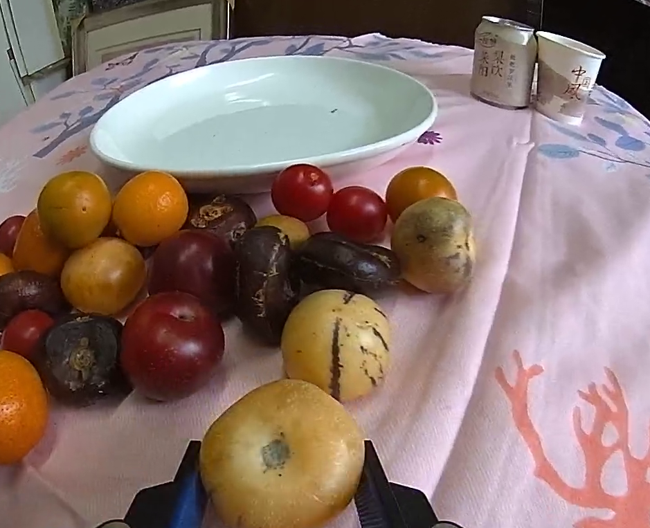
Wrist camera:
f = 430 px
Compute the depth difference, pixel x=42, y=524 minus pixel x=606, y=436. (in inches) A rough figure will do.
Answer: -1
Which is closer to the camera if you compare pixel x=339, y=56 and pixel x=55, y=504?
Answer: pixel x=55, y=504
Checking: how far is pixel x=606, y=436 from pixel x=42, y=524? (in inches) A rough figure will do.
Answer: 8
